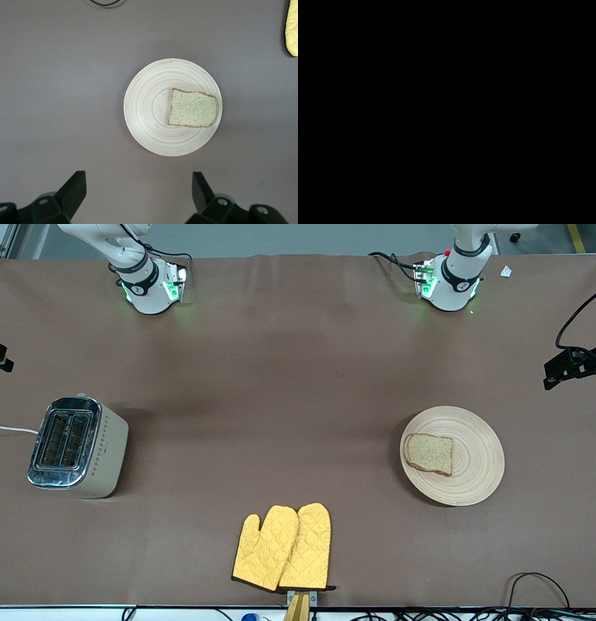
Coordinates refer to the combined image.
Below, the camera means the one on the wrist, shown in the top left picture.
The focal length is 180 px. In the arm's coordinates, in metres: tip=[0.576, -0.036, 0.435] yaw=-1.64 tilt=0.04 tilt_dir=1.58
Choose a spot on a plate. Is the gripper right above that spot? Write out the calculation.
Plate: at (149, 107)
Going straight down, the gripper lands at: (152, 120)
Offset right in the picture ≈ -0.010 m
Offset up in the picture ≈ 0.044 m
Picture right, in the arm's axes = (cos(yaw), sin(yaw)) = (cos(-1.64), sin(-1.64)) = (-0.069, -0.998)
Picture up, in the arm's axes = (-sin(yaw), cos(yaw)) = (0.998, -0.069)
Move = offset right × picture right + offset up × picture up = -0.010 × (-0.069, -0.998) + 0.044 × (0.998, -0.069) = (0.045, 0.007) m
Target = tip + move = (0.576, -0.036) + (0.045, 0.007) = (0.621, -0.029) m
Length of the move = √(0.045² + 0.007²) = 0.046 m
Lined up (within 0.02 m)? 0.046 ≥ 0.02, so no
